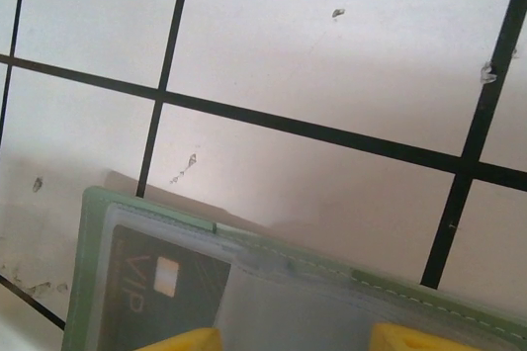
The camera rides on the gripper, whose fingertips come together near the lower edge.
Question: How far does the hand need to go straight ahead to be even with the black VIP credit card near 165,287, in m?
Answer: Approx. 0.031 metres.

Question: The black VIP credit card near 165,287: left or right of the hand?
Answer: Left, that's it.

